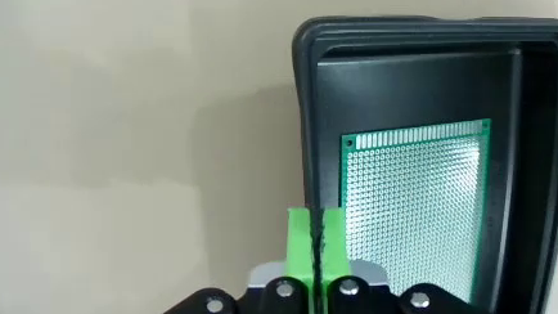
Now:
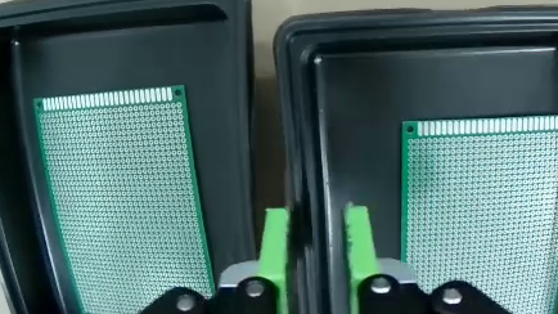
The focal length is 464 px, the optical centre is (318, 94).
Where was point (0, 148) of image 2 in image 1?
out of view
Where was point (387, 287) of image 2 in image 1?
on the gripper
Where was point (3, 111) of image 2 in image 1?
out of view
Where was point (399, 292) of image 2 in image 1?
on the gripper
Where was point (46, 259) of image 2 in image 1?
out of view
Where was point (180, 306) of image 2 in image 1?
on the gripper
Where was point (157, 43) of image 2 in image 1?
out of view
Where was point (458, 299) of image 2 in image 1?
on the gripper
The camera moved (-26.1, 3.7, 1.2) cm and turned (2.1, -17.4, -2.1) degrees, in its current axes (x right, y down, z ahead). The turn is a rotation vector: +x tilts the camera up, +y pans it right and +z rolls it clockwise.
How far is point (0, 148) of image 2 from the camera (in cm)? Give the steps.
In image 1: out of view, so can't triangulate
Depth by eye ≈ 17.8 cm
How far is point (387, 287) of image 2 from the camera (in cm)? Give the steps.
In image 1: it moves with the camera, so can't triangulate
Depth by eye ≈ 10.3 cm
